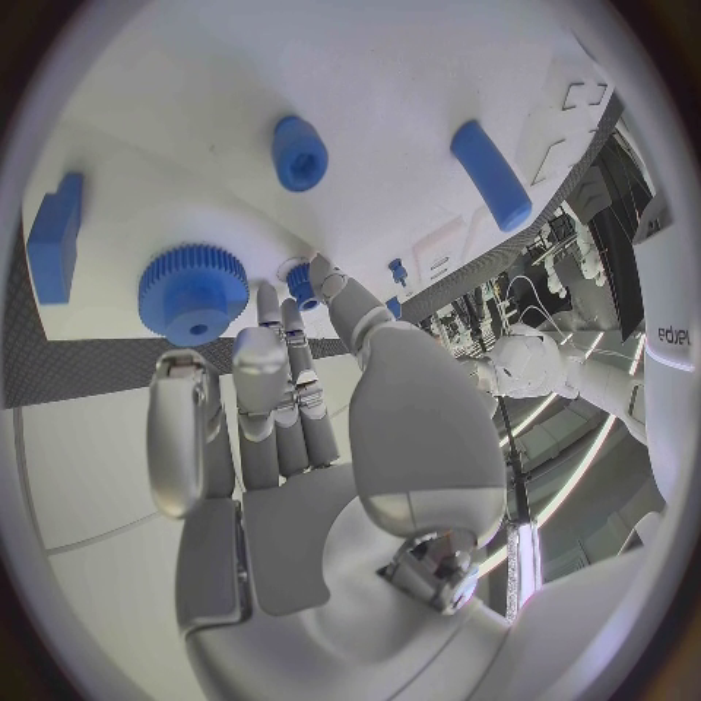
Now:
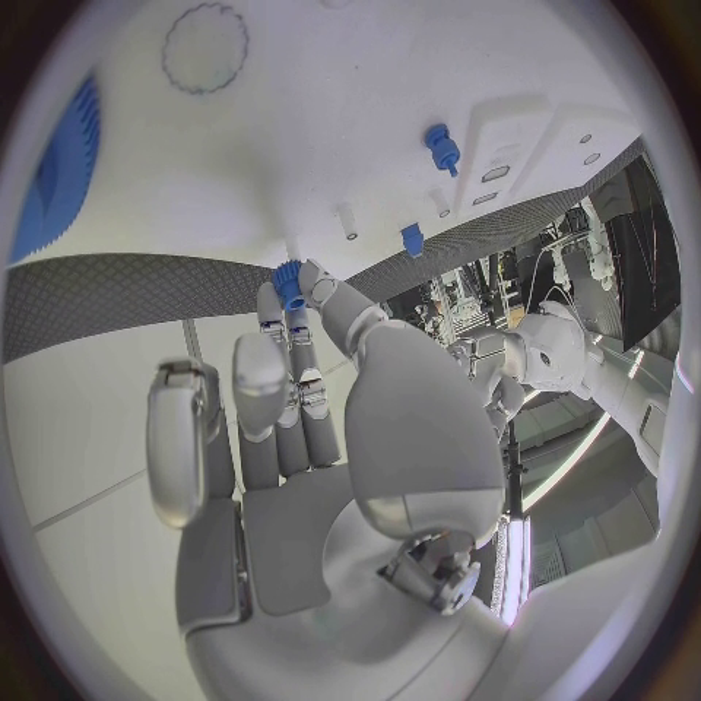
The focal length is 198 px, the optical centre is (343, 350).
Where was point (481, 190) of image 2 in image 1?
[435, 270]
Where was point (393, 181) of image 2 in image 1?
[373, 286]
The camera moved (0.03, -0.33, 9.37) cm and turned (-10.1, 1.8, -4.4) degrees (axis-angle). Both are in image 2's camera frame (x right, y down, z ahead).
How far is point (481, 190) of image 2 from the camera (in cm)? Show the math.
In image 1: (435, 270)
Lens distortion: too large to triangulate
Depth by eye ≈ 12.4 cm
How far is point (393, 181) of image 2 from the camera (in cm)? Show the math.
In image 1: (373, 286)
Lens distortion: too large to triangulate
Depth by eye ≈ 10.9 cm
